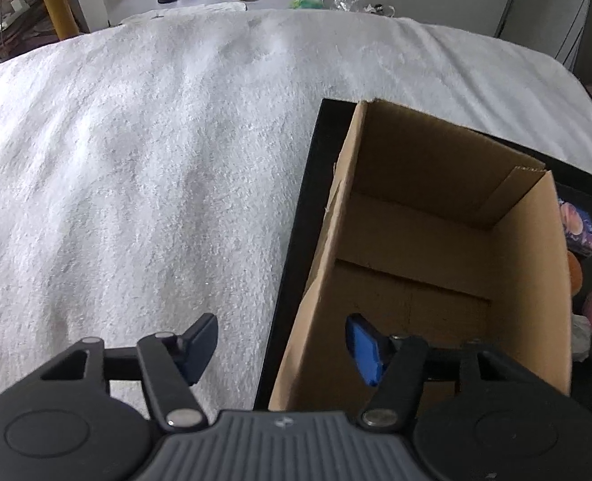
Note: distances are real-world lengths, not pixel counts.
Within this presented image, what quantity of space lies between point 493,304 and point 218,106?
12.52 inches

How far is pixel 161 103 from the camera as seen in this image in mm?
333

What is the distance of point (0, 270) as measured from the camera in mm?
225

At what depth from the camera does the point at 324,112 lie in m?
0.281

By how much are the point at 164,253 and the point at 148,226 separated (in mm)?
30

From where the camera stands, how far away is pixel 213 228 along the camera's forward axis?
25.1cm

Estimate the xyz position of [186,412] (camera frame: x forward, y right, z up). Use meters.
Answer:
(0.060, -0.022, -0.036)

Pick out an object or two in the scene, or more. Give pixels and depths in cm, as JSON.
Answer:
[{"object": "empty cardboard box", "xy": [444, 229], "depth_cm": 24.6}, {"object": "black tray", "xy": [309, 175], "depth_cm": 25.4}]

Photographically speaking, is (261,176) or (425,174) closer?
(425,174)

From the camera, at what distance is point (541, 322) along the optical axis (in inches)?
5.98

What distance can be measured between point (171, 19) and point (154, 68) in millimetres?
152

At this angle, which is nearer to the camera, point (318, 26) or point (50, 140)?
point (50, 140)

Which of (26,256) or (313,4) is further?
(313,4)

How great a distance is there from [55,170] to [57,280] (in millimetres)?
140

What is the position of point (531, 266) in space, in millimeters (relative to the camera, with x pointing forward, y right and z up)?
(178, 154, -17)

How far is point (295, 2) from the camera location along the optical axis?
1.094m

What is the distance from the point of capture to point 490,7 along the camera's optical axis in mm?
1040

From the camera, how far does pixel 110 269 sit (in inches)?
9.11
